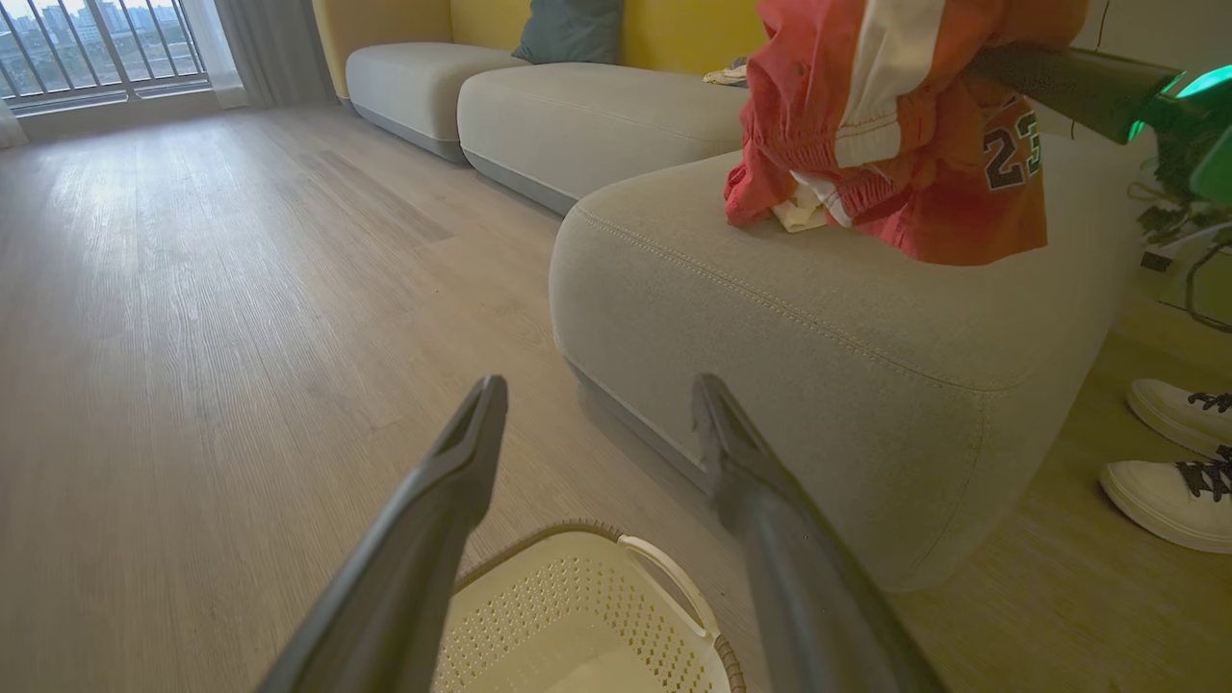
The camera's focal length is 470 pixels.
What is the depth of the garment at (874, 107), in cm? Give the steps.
True span ≈ 22.4 cm
Edges: (749, 86), (1038, 136)
Span in pixels = √((1038 − 749)² + (136 − 86)²) = 293 px
Distance = focal length × true span ÷ span in pixels = 470 × 22.4 ÷ 293 = 35.9 cm
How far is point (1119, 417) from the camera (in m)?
0.792
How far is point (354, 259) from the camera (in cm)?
116.3
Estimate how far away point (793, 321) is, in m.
0.403
